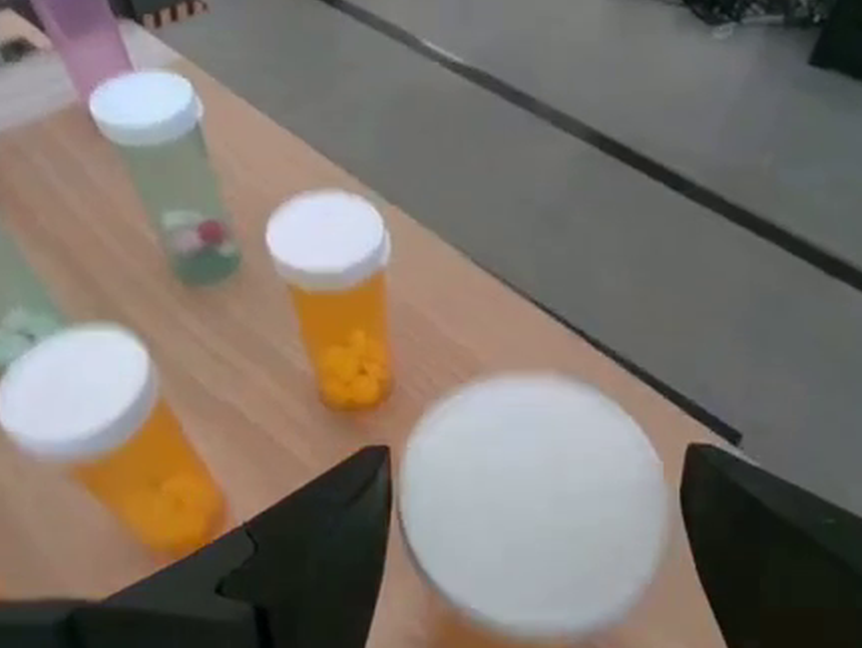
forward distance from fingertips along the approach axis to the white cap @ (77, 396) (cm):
1
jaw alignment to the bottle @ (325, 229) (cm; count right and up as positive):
-5, 3
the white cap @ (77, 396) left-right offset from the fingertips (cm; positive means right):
-8
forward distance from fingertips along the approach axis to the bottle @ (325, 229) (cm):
5
